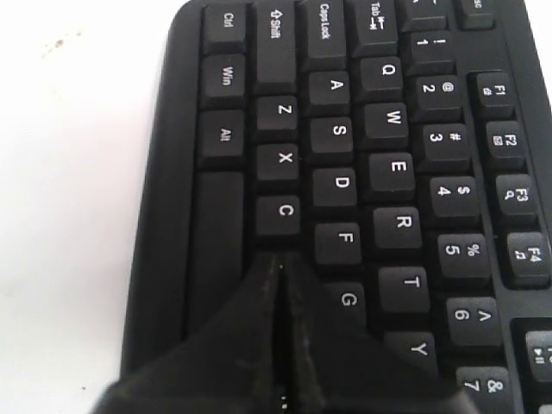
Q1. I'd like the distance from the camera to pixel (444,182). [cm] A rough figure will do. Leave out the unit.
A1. 14

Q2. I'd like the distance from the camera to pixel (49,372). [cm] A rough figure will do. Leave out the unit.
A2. 15

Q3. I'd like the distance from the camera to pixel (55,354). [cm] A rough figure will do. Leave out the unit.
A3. 15

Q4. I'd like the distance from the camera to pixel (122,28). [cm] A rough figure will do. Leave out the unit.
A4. 19

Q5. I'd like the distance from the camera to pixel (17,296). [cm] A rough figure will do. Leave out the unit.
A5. 15

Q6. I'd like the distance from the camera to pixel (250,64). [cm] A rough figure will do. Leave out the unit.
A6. 16

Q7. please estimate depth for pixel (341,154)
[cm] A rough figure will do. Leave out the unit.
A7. 15

